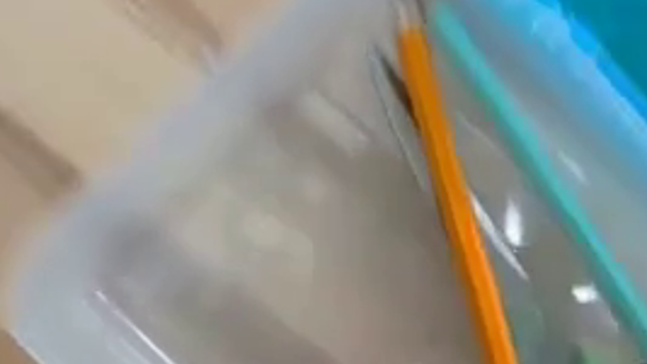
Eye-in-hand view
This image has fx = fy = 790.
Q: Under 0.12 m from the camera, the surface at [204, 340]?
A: Nope
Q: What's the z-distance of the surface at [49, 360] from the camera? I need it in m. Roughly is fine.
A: 0.21 m
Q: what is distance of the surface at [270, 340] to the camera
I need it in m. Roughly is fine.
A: 0.21 m
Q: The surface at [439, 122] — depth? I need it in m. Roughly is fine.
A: 0.20 m
